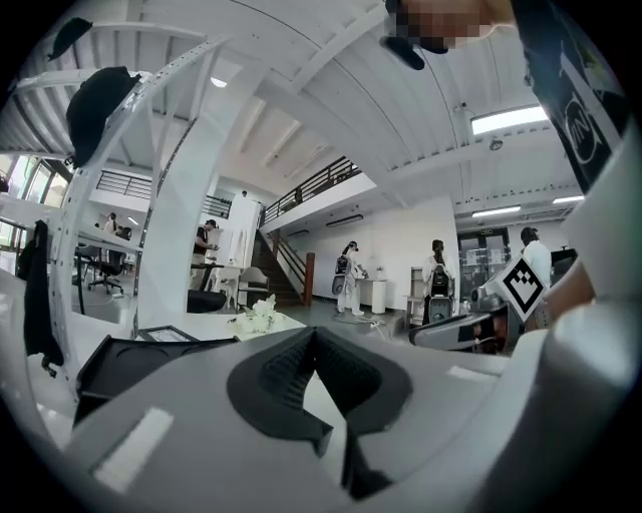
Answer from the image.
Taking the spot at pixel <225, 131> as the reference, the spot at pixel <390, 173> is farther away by 1.7m.
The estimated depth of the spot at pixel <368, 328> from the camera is 2.1m.
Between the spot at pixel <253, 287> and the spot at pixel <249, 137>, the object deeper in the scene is the spot at pixel <249, 137>.
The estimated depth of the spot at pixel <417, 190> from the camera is 2.7m.
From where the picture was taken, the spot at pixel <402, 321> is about 2.6m away.
